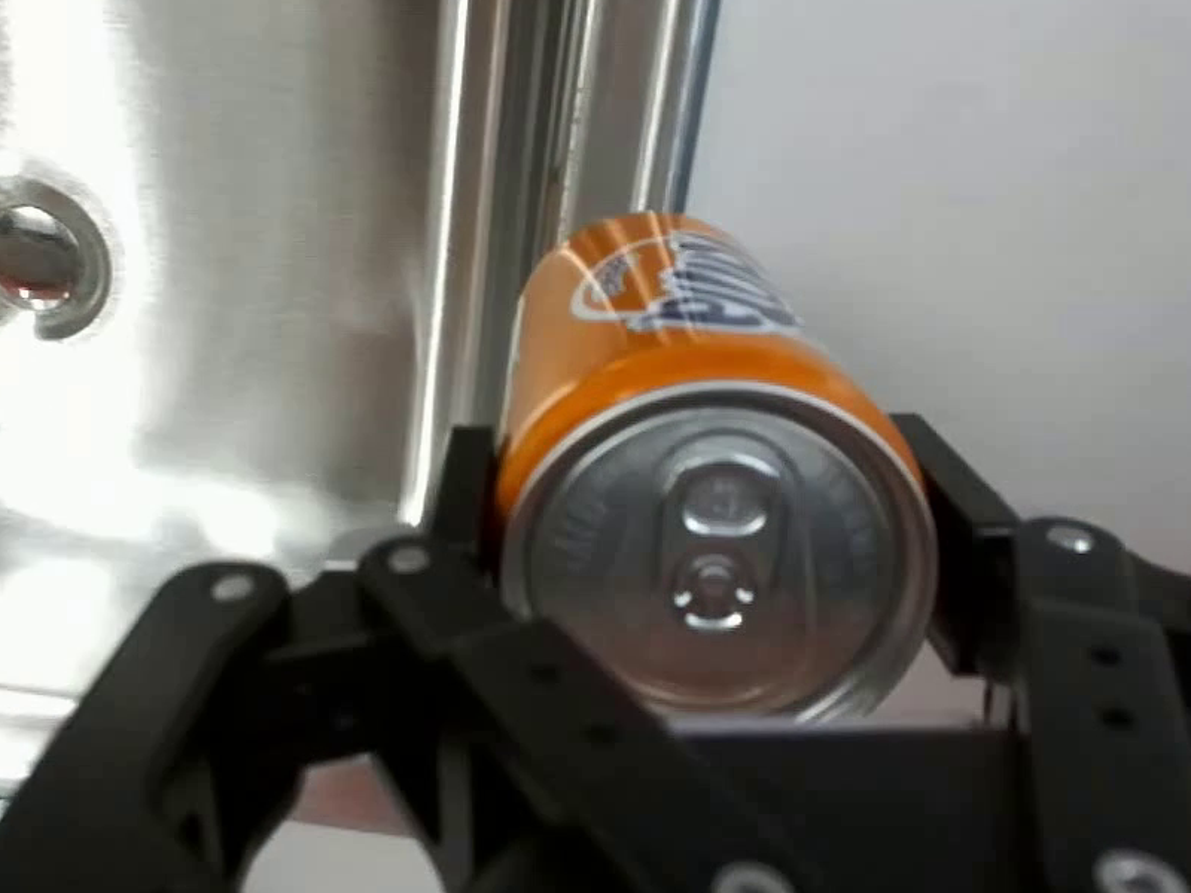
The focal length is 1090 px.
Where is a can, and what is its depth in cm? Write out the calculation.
Pixel: (706, 490)
Edge pixels: (501, 451), (919, 478)
Apparent size = √((919 - 501)² + (478 - 451)²) = 419 px
True size ≈ 5.2 cm
Depth = focal length × true size / apparent size = 1090 × 5.2 / 419 = 13.5 cm
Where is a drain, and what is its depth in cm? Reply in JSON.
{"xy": [26, 252], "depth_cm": 43.9}
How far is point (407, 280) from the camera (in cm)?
40.5
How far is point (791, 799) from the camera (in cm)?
8.7
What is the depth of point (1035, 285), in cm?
28.5
